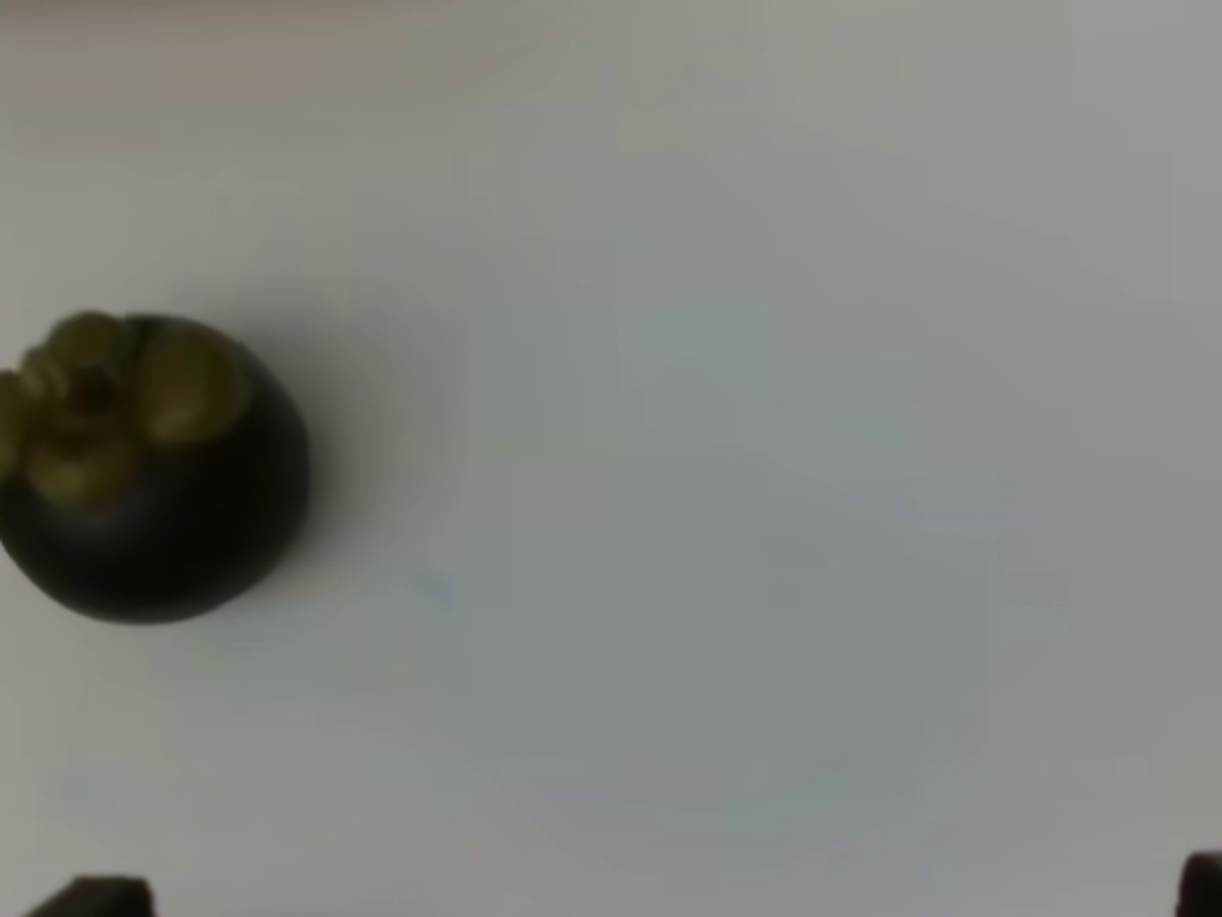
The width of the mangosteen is 6cm.
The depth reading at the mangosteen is 26cm.
